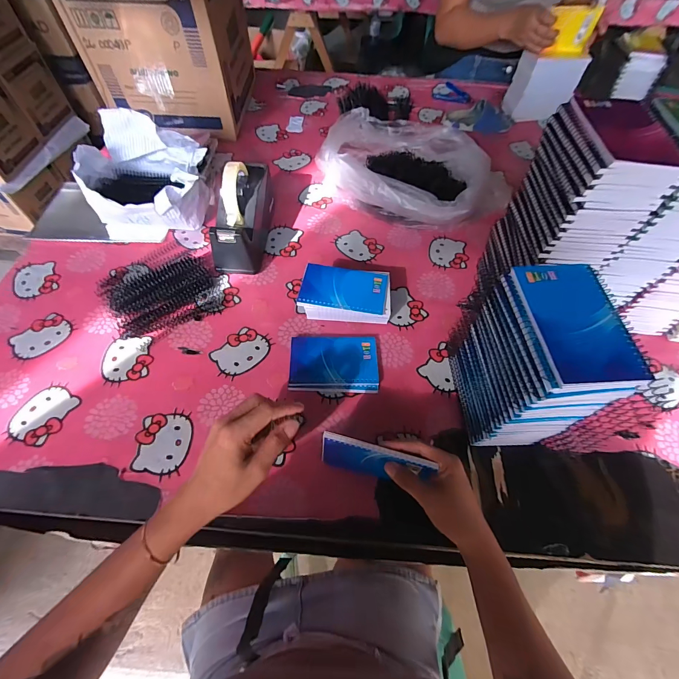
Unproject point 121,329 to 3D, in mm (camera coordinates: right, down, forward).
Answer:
(-344, -16, 535)

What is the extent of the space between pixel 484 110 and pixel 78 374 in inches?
40.84

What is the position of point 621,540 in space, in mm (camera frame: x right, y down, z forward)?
(338, 241, 406)

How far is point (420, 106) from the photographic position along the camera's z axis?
966mm

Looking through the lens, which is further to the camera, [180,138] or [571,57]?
[571,57]

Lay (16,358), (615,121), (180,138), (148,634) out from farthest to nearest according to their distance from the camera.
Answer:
(148,634) → (180,138) → (16,358) → (615,121)

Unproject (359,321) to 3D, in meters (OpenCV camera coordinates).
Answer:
(0.033, -0.030, 0.545)

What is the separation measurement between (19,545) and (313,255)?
4.661 ft

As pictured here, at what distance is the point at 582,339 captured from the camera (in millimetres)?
301

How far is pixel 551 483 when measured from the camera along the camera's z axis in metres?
0.438

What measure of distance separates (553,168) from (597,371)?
26.1 centimetres

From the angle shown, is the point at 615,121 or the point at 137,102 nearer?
the point at 615,121

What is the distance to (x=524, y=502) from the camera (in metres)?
0.426

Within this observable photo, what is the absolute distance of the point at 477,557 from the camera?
0.354 m

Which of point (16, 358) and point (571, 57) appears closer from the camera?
point (16, 358)

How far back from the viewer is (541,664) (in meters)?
0.321

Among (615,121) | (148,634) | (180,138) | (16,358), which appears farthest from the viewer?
(148,634)

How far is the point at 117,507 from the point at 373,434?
0.338 metres

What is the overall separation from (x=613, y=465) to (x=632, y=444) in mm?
46

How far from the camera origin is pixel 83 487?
16.69 inches

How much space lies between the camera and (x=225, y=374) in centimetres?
50.9

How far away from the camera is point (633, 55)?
82.0 centimetres

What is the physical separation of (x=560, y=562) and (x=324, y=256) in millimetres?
568
